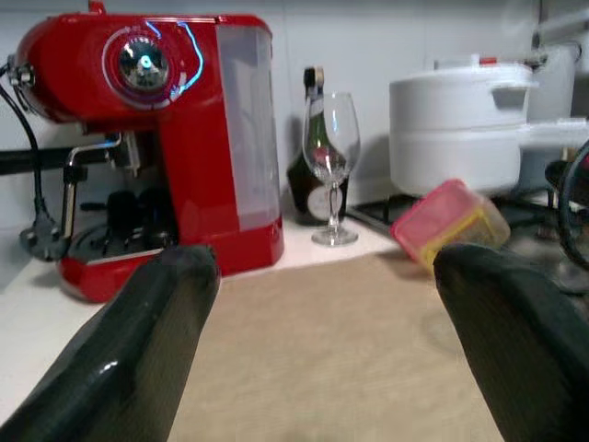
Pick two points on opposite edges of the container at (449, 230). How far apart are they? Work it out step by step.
Actual span ≈ 9.0 cm
Endpoints: (413, 258), (490, 200)
Apparent span = √((490 - 413)² + (258 - 200)²) = 96 px
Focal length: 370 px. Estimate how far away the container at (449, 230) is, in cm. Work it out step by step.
Distance from the camera = focal length × actual span / apparent span = 370 × 9.0 / 96 = 34.7 cm
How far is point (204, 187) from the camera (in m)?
0.390
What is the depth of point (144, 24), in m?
0.335
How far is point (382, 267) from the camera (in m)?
0.406
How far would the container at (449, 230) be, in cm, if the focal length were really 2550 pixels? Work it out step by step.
Distance from the camera = focal length × actual span / apparent span = 2550 × 9.0 / 96 = 239.1 cm
